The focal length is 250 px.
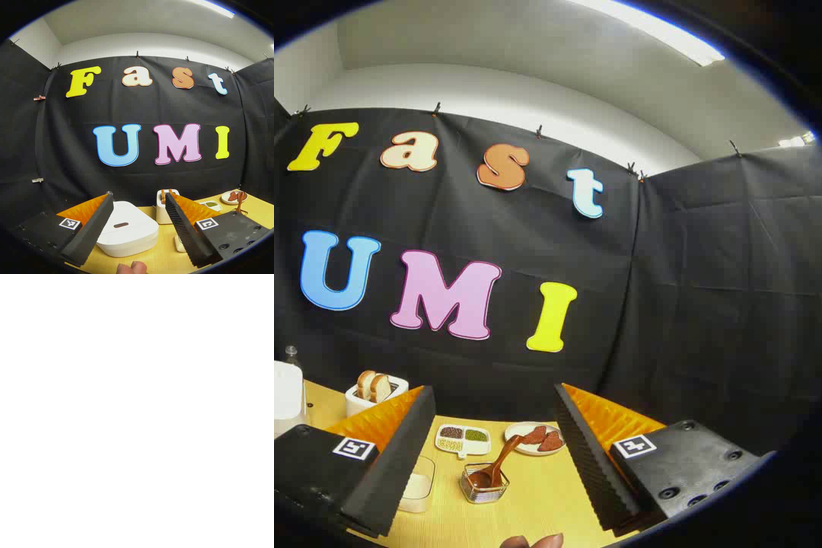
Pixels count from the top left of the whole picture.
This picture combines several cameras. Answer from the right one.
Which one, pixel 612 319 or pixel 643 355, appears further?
pixel 612 319

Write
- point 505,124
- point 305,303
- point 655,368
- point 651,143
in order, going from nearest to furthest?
point 305,303, point 655,368, point 505,124, point 651,143

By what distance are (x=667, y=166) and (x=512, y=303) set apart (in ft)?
5.417

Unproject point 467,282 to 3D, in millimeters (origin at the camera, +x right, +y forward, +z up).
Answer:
(-281, 819, -31)

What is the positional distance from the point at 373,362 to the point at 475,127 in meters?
1.222

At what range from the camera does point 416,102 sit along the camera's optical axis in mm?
817

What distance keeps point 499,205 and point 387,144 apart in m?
0.593

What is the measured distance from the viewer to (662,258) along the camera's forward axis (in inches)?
40.80

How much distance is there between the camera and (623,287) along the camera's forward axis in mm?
1106

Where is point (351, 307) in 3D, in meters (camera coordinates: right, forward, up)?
(-0.677, 0.647, -0.136)

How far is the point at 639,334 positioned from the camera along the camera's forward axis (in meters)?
1.001

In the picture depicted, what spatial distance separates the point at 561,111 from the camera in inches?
51.62

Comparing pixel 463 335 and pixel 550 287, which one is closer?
pixel 463 335

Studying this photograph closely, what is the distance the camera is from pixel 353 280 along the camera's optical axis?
0.656m

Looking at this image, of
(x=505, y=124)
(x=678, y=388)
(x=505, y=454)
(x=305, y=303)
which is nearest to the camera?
(x=505, y=454)

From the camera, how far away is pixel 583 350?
3.237 feet

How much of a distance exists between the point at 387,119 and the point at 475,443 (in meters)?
1.477

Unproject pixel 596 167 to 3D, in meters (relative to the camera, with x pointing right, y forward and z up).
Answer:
(0.287, 1.168, 0.626)

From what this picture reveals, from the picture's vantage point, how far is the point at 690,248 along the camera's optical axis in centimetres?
93.2

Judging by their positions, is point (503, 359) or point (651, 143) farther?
point (651, 143)

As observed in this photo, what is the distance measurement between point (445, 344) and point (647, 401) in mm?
843

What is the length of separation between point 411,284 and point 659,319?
980 millimetres

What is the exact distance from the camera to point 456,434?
1.757ft
